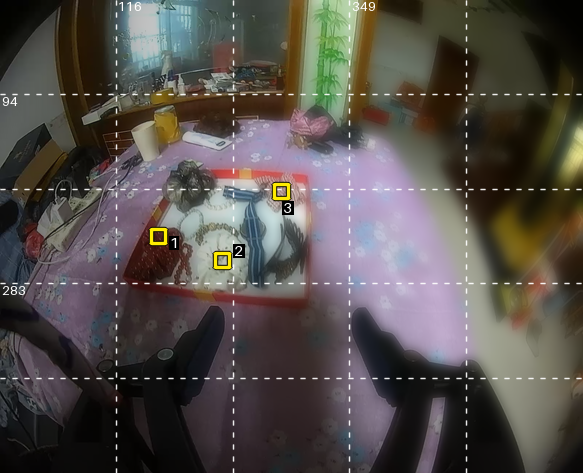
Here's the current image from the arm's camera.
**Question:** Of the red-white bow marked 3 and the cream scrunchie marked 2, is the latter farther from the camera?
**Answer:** No

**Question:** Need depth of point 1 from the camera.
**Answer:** 30 cm

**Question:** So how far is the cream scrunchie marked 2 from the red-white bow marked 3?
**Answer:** 16 cm

